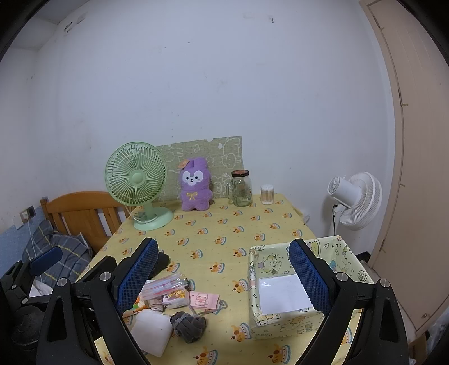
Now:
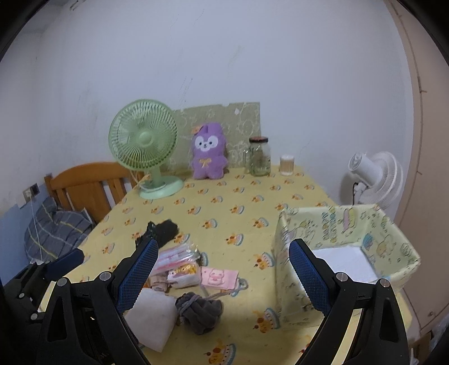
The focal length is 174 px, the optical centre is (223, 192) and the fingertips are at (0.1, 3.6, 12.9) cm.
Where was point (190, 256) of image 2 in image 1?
[180, 284]
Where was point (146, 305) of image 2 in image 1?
[147, 322]
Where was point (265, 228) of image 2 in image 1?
[243, 257]
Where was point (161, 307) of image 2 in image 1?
[159, 323]
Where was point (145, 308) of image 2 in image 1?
[147, 324]
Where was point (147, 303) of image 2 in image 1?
[148, 320]
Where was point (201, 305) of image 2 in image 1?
[190, 321]
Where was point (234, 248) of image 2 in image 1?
[217, 275]
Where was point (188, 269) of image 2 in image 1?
[178, 294]
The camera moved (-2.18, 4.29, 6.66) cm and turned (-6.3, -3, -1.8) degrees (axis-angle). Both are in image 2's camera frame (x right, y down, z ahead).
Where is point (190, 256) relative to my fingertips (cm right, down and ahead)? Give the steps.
Same point in image 1: (180, 284)
Lens distortion: too large to triangulate
Depth ~ 24.8 cm
Right of the camera ~ -5.0 cm
Down from the camera ~ 9.8 cm
From the fingertips = (right, down, depth) - fingertips = (-5.0, 9.8, 24.8) - (0.1, 3.6, 12.9) = (-5.1, 6.2, 11.9) cm
Is that point where the fingertips would close? no
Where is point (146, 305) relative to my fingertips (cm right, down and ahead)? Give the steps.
Same point in image 1: (147, 322)
Lens distortion: too large to triangulate
Depth ~ 18.7 cm
Right of the camera ~ -10.7 cm
Down from the camera ~ 15.8 cm
From the fingertips = (right, down, depth) - fingertips = (-10.7, 15.8, 18.7) - (0.1, 3.6, 12.9) = (-10.8, 12.2, 5.8) cm
Is that point where the fingertips would close? no
